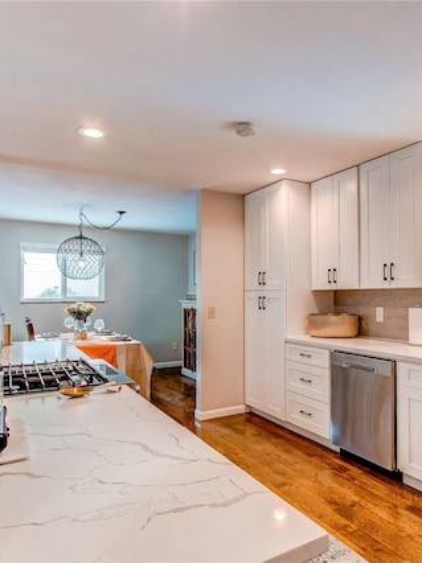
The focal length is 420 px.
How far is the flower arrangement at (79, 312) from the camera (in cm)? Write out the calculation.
Edge pixels: (64, 311), (94, 311)
Real size ≈ 35.5 cm
Size in the image = 94 − 64 = 30 px
Distance = focal length × real size ÷ size in the image = 420 × 35.5 ÷ 30 = 497.0 cm
